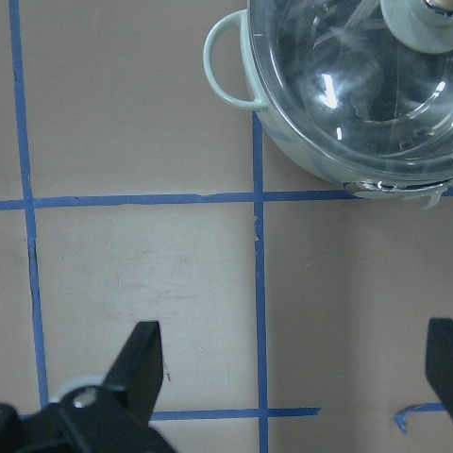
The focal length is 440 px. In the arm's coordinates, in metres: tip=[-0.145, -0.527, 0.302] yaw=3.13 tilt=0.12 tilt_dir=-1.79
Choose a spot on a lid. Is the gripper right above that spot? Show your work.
Lid: at (395, 106)
Going straight down, the gripper lands at: (272, 238)
Gap right in the image ~ 0.104 m
Gap up in the image ~ 0.118 m
Image right, in the arm's axes = (cos(yaw), sin(yaw)) = (cos(3.13), sin(3.13)) = (-1.000, 0.012)
Image up, in the arm's axes = (-sin(yaw), cos(yaw)) = (-0.012, -1.000)
Move = gap right * image right + gap up * image up = 0.104 * (-1.000, 0.012) + 0.118 * (-0.012, -1.000) = (-0.105, -0.117) m
New position = tip + move = (-0.145, -0.527) + (-0.105, -0.117) = (-0.250, -0.644) m
Length of the move = sqrt((-0.105)**2 + (-0.117)**2) = 0.157 m
Lined up (within 0.02 m)? 0.157 >= 0.02, so no
